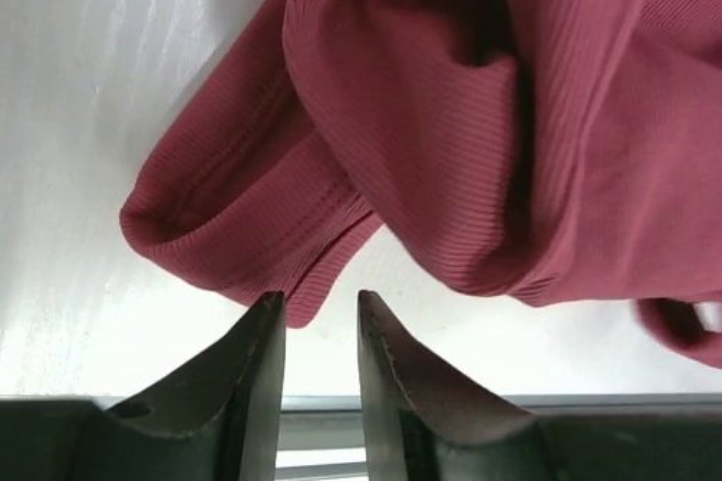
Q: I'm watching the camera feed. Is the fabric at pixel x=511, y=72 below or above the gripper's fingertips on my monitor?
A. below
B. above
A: B.
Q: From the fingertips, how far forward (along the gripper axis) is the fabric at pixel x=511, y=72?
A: 0.9cm
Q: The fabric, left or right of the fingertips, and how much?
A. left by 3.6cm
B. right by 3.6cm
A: B.
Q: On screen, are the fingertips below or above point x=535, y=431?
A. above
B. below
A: A.
